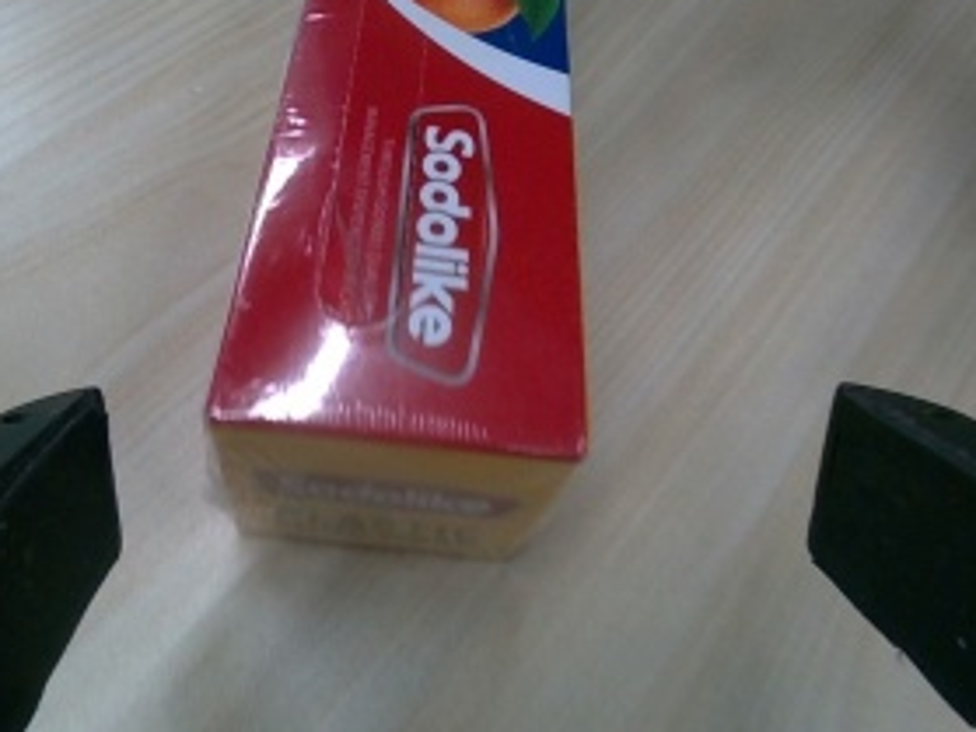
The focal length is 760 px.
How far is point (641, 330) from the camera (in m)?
0.18
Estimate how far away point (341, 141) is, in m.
0.12
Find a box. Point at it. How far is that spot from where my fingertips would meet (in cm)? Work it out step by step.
Where the fingertips would meet: pixel (453, 418), depth: about 11.4 cm
Box: pixel (400, 418), depth: about 10.3 cm
Ahead = object depth - fingertip depth = 10.3 - 11.4 = -1.1 cm
Right of the fingertips: about -0.8 cm
Down from the fingertips: about -0.1 cm
Total distance = sqrt(ahead^2 + right^2 + down^2) = sqrt((-1.1)^2 + (-0.8)^2 + (-0.1)^2) = 1.4 cm
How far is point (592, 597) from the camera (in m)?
0.14
